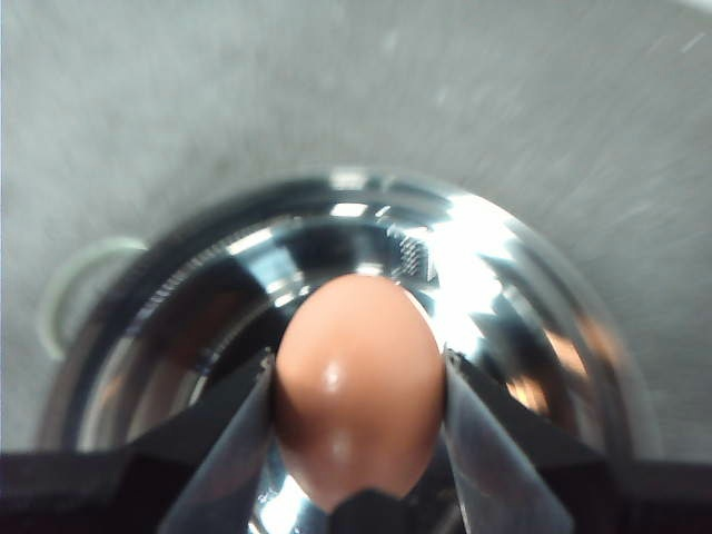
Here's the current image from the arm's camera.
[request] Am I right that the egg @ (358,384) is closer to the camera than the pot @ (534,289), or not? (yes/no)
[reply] Yes.
